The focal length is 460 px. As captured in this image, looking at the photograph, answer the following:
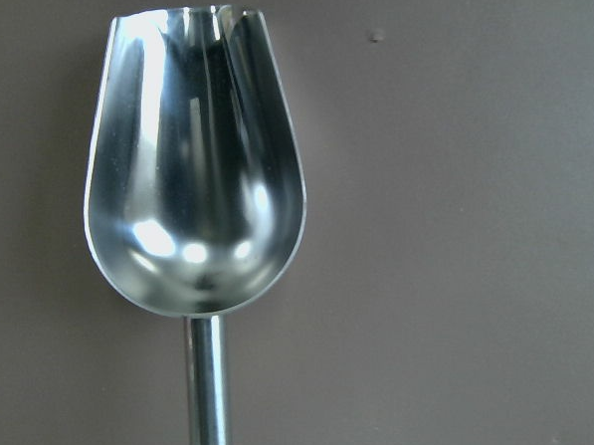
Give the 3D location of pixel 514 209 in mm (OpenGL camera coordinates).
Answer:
(112, 7, -238)

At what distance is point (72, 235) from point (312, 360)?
0.485 ft

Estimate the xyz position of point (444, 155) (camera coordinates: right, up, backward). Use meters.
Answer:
(0.075, 0.034, -0.236)

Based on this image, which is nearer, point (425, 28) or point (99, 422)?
point (425, 28)

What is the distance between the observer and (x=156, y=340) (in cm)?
25.4

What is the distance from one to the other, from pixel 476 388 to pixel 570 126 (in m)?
0.145

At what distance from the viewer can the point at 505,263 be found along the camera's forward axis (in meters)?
0.242

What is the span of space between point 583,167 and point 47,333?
300 mm

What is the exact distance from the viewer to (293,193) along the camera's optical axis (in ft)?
0.766

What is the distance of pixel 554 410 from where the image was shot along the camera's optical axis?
9.87 inches

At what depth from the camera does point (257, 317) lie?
0.820 feet

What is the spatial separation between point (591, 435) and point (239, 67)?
27.2 centimetres

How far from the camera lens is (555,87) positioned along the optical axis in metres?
0.230

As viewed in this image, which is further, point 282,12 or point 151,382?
point 151,382

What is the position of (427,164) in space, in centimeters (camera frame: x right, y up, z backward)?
(6.7, 3.0, -23.7)

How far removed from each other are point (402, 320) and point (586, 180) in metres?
0.117

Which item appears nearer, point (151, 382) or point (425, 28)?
point (425, 28)

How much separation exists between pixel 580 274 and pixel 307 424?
6.56 inches

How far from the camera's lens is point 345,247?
24.4 cm

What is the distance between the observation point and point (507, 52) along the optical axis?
229mm

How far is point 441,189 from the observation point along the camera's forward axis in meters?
0.238
